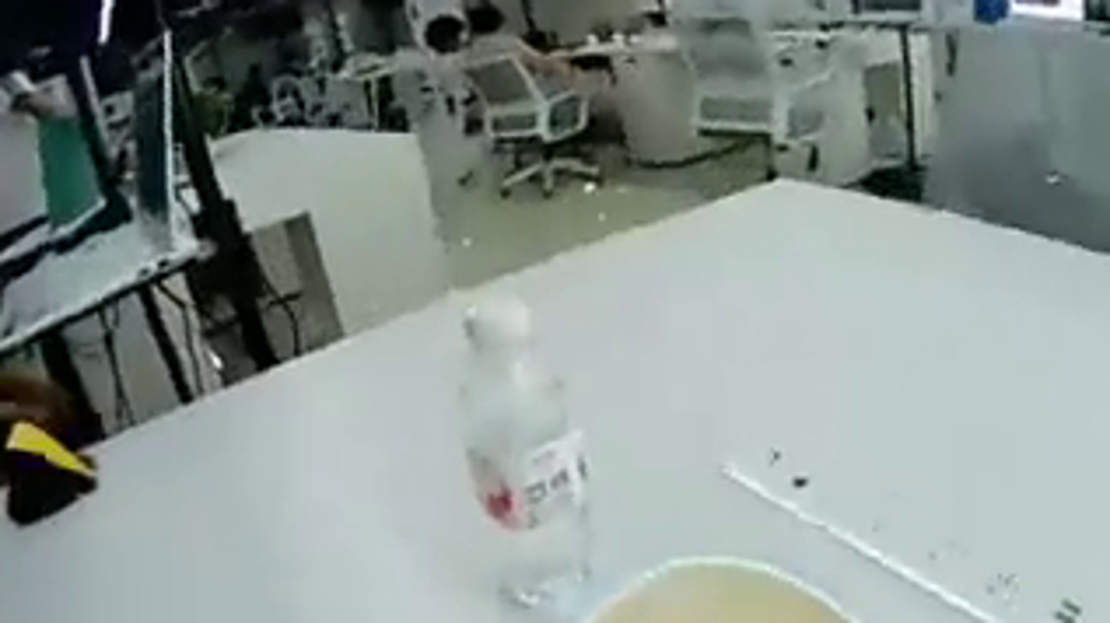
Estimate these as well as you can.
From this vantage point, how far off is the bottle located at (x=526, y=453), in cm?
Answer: approximately 36.4 cm
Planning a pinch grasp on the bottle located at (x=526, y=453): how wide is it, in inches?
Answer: approximately 2.3 in
